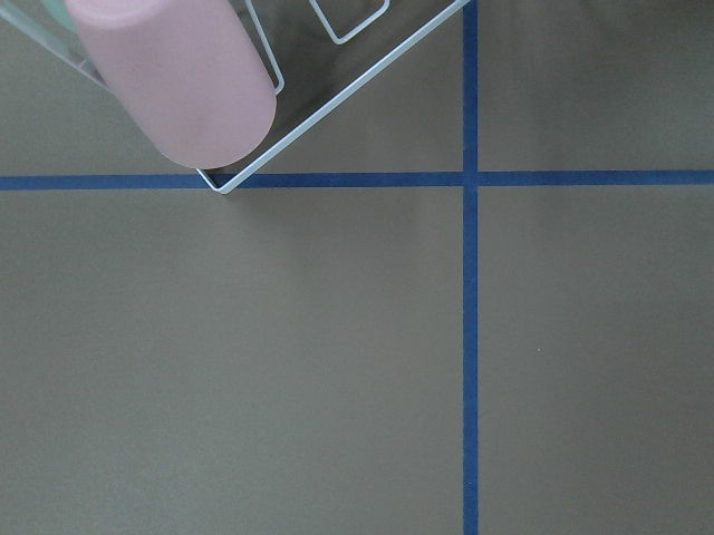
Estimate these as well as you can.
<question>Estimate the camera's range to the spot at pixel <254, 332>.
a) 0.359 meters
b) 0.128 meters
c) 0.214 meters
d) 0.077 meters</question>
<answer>a)</answer>
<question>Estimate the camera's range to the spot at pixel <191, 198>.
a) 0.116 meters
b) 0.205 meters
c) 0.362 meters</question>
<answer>c)</answer>
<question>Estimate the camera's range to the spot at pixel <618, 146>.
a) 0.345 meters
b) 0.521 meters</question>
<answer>a)</answer>
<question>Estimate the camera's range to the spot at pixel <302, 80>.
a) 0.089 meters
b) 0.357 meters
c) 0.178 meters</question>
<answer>b)</answer>
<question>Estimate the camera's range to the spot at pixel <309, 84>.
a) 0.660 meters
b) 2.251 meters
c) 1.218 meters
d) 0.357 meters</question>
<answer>d)</answer>
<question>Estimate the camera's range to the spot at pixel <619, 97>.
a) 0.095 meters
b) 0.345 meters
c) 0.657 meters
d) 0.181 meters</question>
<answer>b)</answer>
